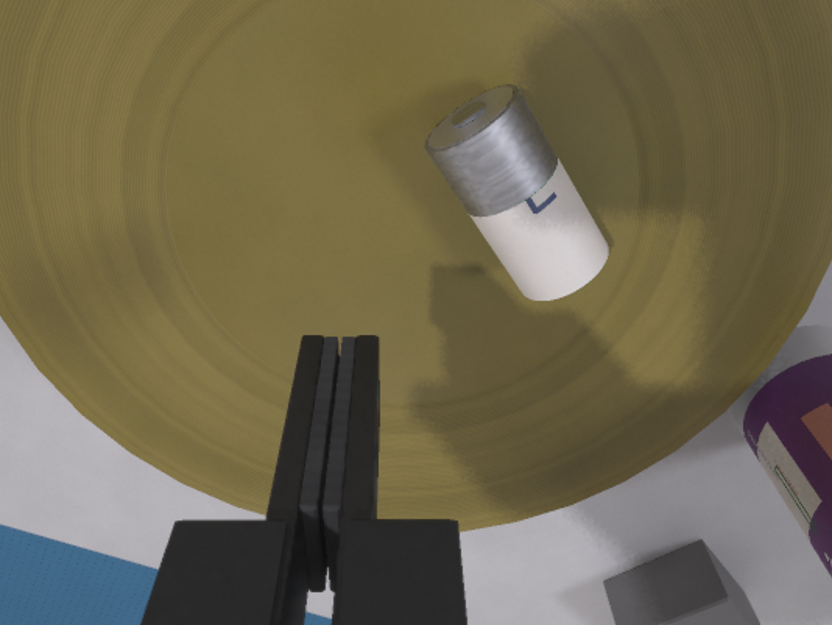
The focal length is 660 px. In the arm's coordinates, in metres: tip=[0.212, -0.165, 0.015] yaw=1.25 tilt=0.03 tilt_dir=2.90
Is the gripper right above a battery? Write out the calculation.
Battery: at (518, 194)
Going straight down, the gripper lands at: (361, 212)
Gap right in the picture ≈ 0.039 m
Gap up in the picture ≈ 0.017 m
Picture right, in the arm's axes = (cos(yaw), sin(yaw)) = (cos(1.25), sin(1.25)) = (0.315, 0.949)
Picture up, in the arm's axes = (-sin(yaw), cos(yaw)) = (-0.949, 0.315)
Move = gap right · picture right + gap up · picture up = 0.039 · (0.315, 0.949) + 0.017 · (-0.949, 0.315) = (-0.004, 0.042) m
Target = tip + move = (0.212, -0.165) + (-0.004, 0.042) = (0.208, -0.123) m
Length of the move = √((-0.004)² + 0.042²) = 0.042 m
Lined up (within 0.02 m)? 0.042 ≥ 0.02, so no
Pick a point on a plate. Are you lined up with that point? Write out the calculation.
Plate: at (299, 190)
Going straight down, the gripper lands at: (361, 212)
Gap right in the picture ≈ -0.017 m
Gap up in the picture ≈ 0.007 m
Picture right, in the arm's axes = (cos(yaw), sin(yaw)) = (cos(1.25), sin(1.25)) = (0.315, 0.949)
Picture up, in the arm's axes = (-sin(yaw), cos(yaw)) = (-0.949, 0.315)
Move = gap right · picture right + gap up · picture up = -0.017 · (0.315, 0.949) + 0.007 · (-0.949, 0.315) = (-0.012, -0.014) m
Target = tip + move = (0.212, -0.165) + (-0.012, -0.014) = (0.200, -0.179) m
Length of the move = √((-0.012)² + (-0.014)²) = 0.018 m
Lined up (within 0.02 m)? 0.018 < 0.02, so yes
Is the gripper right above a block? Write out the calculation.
Block: at (684, 611)
Going straight down, the gripper lands at: (361, 212)
Gap right in the picture ≈ 0.118 m
Gap up in the picture ≈ -0.153 m
Picture right, in the arm's axes = (cos(yaw), sin(yaw)) = (cos(1.25), sin(1.25)) = (0.315, 0.949)
Picture up, in the arm's axes = (-sin(yaw), cos(yaw)) = (-0.949, 0.315)
Move = gap right · picture right + gap up · picture up = 0.118 · (0.315, 0.949) + (-0.153) · (-0.949, 0.315) = (0.182, 0.064) m
Target = tip + move = (0.212, -0.165) + (0.182, 0.064) = (0.394, -0.101) m
Length of the move = √(0.182² + 0.064²) = 0.193 m
Lined up (within 0.02 m)? 0.193 ≥ 0.02, so no
